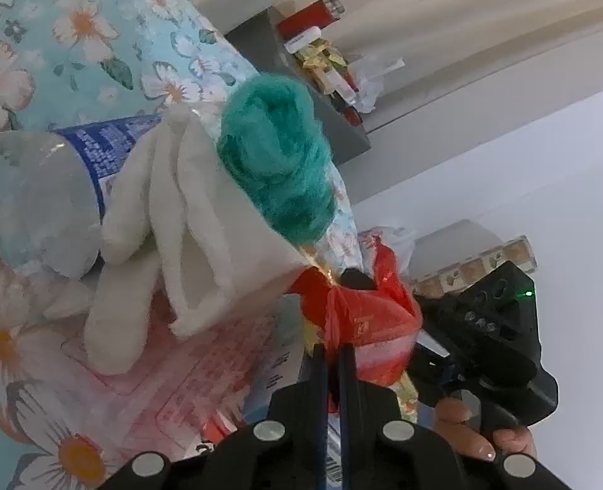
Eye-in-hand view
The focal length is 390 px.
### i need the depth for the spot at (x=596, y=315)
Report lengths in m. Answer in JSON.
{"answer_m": 1.331}

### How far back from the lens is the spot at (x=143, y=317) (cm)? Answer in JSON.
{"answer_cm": 13.5}

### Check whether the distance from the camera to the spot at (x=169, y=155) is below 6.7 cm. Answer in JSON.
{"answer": false}

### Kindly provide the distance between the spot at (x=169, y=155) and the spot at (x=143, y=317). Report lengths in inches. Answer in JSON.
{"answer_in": 2.3}

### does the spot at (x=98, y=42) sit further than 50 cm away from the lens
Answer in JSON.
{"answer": false}

